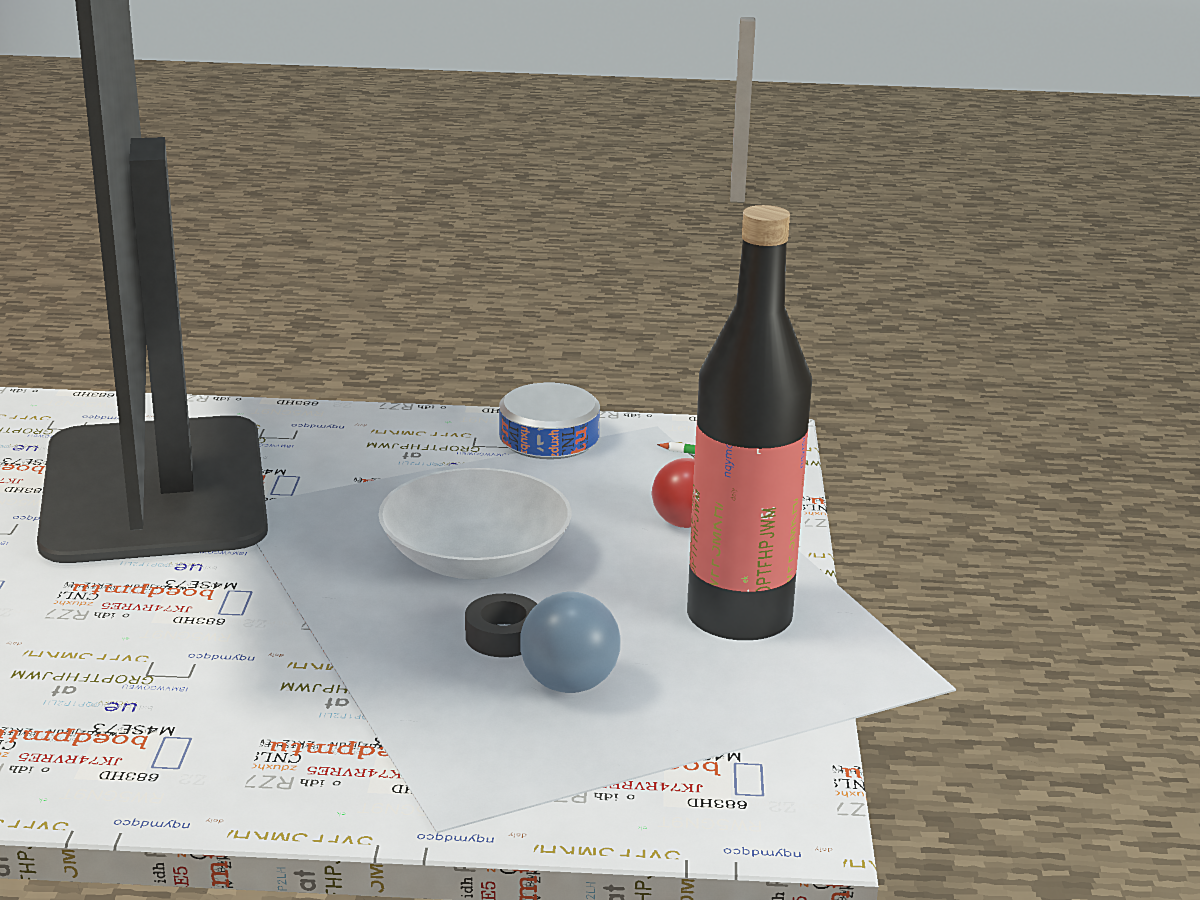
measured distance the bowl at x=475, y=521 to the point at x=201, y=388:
2.3 meters
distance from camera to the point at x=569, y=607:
1.2 meters
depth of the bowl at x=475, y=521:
1.4 meters
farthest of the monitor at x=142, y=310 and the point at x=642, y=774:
the monitor at x=142, y=310
